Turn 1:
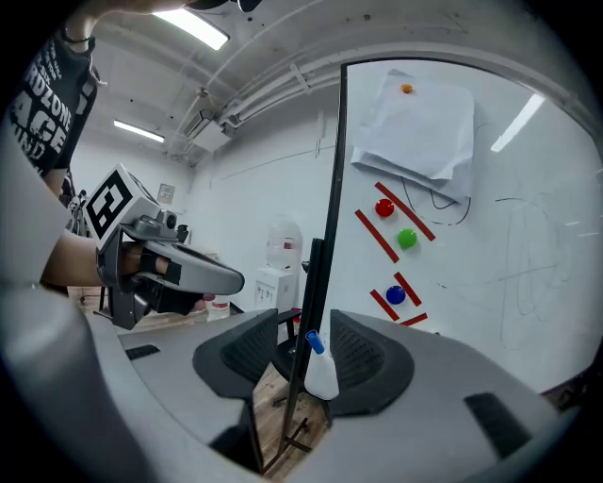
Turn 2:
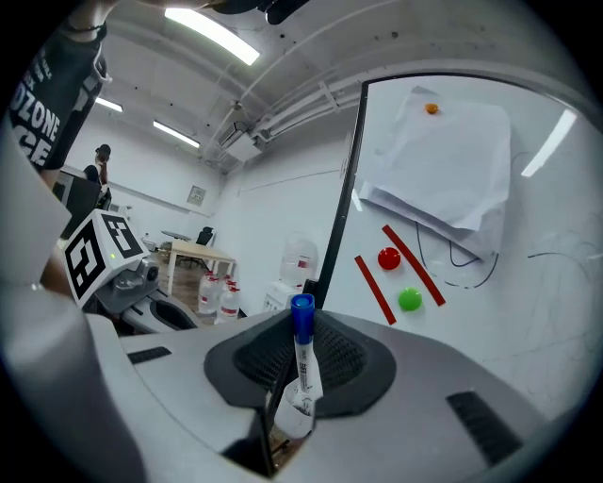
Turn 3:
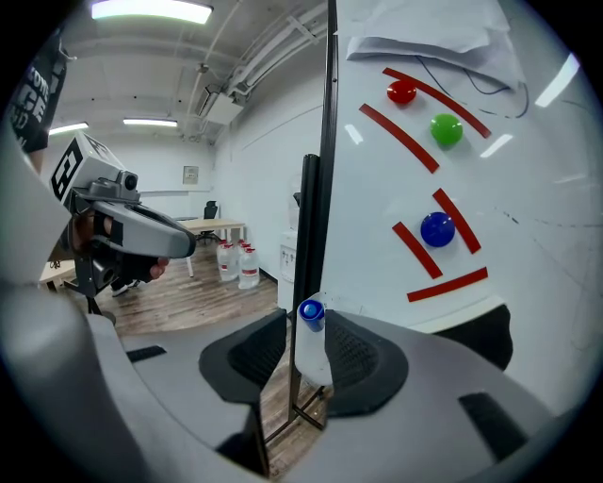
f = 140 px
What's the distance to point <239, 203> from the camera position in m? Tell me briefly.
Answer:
Close to 2.500 m.
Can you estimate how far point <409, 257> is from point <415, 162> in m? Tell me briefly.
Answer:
About 0.089 m, straight-line.
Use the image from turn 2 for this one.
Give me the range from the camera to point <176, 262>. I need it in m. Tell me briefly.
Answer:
2.970 m, roughly.
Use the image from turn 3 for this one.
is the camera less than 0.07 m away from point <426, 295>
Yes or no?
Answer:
no
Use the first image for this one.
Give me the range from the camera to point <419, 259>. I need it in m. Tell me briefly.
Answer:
The depth is 0.182 m.
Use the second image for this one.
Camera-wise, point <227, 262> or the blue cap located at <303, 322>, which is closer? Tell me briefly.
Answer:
Looks like the blue cap located at <303, 322>.
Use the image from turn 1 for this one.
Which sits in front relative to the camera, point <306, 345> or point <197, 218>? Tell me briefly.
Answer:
Point <306, 345> is nearer the lens.
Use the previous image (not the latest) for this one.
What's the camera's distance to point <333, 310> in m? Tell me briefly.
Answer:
It's 0.205 m away.
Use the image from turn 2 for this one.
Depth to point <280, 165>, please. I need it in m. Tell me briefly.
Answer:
I'd say 2.223 m.
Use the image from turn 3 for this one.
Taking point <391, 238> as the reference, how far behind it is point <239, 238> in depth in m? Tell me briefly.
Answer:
That's about 2.290 m.
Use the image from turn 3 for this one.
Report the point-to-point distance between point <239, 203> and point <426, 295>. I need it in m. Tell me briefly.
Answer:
approx 2.839 m
